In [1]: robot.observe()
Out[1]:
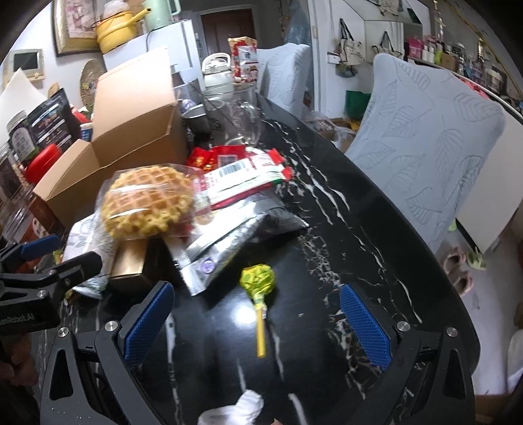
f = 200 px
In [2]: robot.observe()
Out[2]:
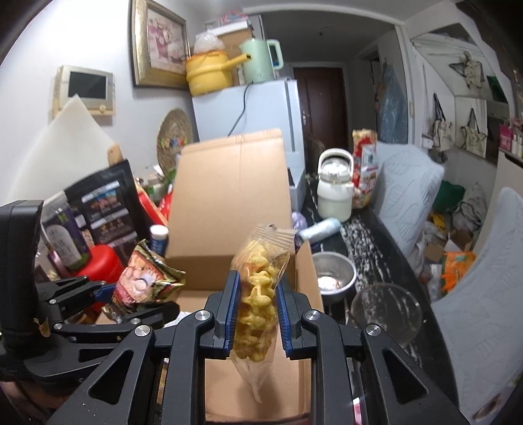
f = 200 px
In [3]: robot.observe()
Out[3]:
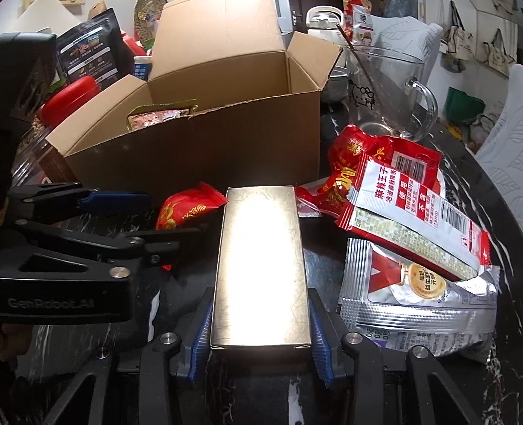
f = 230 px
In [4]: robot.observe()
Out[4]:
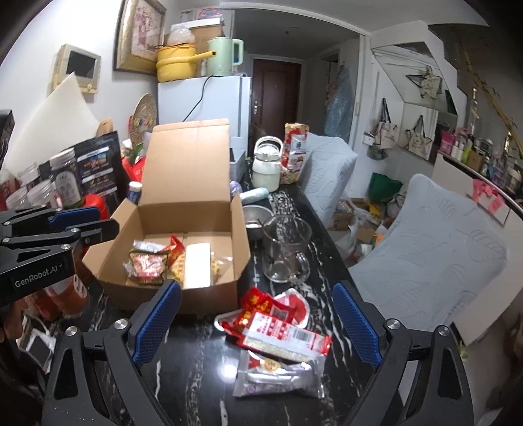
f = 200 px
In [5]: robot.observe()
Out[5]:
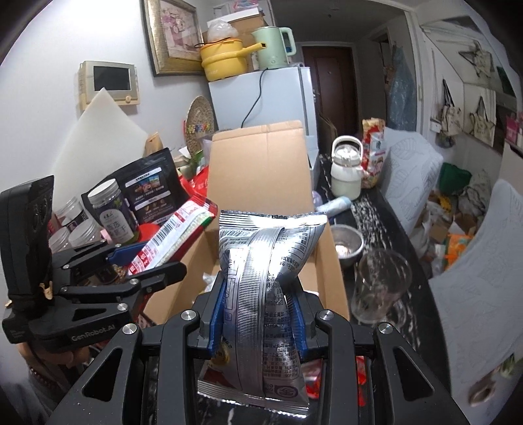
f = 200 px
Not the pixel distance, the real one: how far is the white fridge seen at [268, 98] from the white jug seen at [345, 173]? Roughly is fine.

0.59 meters

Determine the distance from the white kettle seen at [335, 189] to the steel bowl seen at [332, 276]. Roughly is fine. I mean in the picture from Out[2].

0.22 meters

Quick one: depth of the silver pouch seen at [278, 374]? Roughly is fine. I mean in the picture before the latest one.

0.20 meters

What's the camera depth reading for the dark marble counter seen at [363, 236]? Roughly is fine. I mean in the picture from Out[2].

0.46 meters

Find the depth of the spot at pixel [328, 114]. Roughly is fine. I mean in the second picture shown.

3.12 meters

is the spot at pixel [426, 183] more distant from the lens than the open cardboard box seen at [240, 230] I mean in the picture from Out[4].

yes

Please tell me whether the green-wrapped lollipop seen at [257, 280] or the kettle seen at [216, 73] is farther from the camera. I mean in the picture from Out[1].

the kettle

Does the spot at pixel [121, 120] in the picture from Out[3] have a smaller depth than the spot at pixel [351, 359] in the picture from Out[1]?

no

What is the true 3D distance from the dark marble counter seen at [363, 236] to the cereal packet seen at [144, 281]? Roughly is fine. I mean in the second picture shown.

0.48 meters

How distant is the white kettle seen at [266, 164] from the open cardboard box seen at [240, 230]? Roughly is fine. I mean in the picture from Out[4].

0.37 meters

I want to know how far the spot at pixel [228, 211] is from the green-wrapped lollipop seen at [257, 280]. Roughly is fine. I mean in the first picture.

0.06 meters

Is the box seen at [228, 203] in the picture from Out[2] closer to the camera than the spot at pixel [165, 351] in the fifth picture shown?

no

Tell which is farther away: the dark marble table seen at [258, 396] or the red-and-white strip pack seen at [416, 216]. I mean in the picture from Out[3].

the red-and-white strip pack

